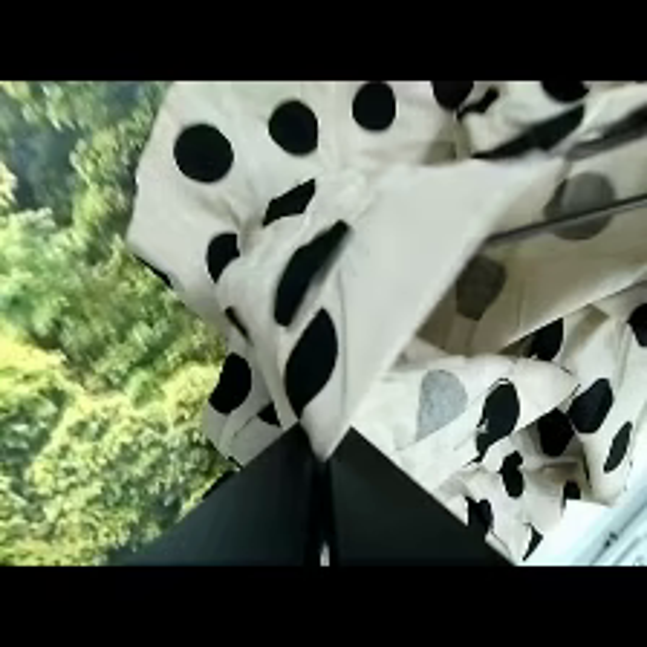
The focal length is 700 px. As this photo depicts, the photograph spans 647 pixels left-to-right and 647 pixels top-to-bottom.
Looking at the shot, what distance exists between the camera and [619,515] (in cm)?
47.1

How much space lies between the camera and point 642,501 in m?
0.482

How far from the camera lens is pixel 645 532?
485 millimetres

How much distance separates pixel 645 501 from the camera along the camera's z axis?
484 mm
